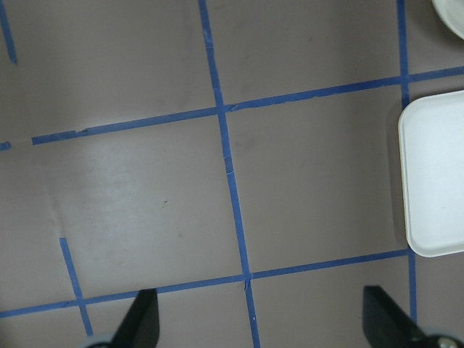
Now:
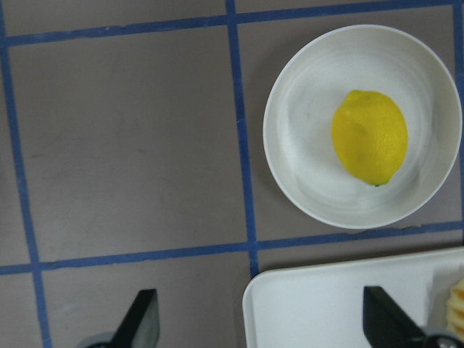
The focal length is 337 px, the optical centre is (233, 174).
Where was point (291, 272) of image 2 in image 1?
[437, 101]
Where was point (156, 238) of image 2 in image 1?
[322, 77]
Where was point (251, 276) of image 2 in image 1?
[403, 106]
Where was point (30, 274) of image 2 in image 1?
[216, 116]
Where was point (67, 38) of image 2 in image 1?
out of view
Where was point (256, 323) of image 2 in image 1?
[406, 147]
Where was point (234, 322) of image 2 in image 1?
[387, 149]
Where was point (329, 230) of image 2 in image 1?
out of view
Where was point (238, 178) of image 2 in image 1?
[395, 17]
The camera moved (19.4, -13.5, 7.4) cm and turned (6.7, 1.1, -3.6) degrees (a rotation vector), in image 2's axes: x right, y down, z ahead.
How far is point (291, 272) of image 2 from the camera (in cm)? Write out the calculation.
In image 1: (437, 101)
Lens distortion: small
With the camera's turn undone = (437, 101) rotated by (-6.7, -1.1, 3.6) degrees = (428, 154)
Disparity in x = 428 - 291 = 137 px
Pixels from centre = 428 - 233 = 195 px
Depth = (focal length * move right - pixels from centre * move ahead) / disparity = (337 * 19.4 - 195 * 7.4) / 137 = (6537.8 - 1443) / 137 = 5094.8 / 137 = 37.2 cm
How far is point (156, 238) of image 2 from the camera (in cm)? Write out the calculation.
In image 1: (322, 77)
Lens distortion: small
With the camera's turn undone = (322, 77) rotated by (-6.7, -1.1, 3.6) degrees = (317, 124)
Disparity in x = 317 - 156 = 161 px
Pixels from centre = 317 - 233 = 84 px
Depth = (focal length * move right - pixels from centre * move ahead) / disparity = (337 * 19.4 - 84 * 7.4) / 161 = (6537.8 - 621.6) / 161 = 5916.2 / 161 = 36.7 cm
